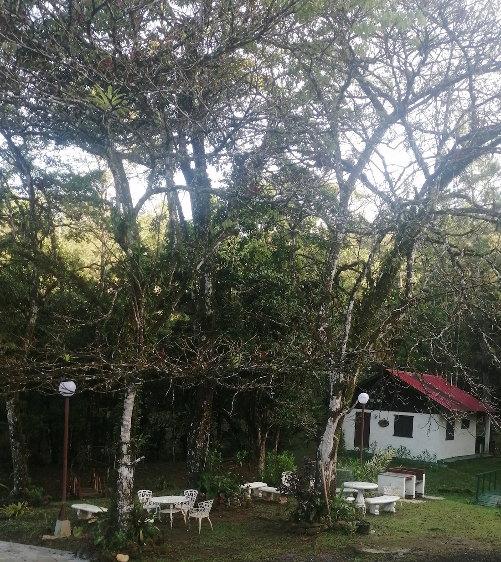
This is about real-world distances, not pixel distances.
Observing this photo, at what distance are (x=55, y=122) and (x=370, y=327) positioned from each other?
6.49 m

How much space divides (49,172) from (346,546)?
9540 mm

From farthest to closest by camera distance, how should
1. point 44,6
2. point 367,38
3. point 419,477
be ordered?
point 419,477
point 367,38
point 44,6

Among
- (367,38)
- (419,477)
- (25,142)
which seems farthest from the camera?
(419,477)

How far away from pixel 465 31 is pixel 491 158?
2.38 m

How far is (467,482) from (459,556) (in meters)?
11.3

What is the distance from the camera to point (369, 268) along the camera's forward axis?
1029 centimetres

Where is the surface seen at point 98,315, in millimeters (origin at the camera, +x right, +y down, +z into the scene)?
(-2426, 550, 9459)

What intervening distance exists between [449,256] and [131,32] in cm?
569

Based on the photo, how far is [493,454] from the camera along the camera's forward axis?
25.7 m

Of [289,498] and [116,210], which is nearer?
[116,210]

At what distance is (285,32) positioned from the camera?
31.1 ft

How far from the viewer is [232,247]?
14.7 metres

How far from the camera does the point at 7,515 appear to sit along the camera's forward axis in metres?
12.7

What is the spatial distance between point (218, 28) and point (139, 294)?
4166 millimetres

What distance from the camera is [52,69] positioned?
7991 mm

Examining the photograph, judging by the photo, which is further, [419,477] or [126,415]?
[419,477]

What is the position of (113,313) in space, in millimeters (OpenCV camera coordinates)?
(-2334, 548, 10100)

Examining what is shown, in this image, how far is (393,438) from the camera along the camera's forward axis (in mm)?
24181

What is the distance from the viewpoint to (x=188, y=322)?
15.3 meters

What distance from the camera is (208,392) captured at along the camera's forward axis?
1300cm

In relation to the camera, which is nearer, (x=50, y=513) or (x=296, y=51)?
(x=296, y=51)

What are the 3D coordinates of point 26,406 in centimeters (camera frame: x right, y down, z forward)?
(-749, 419, 1985)
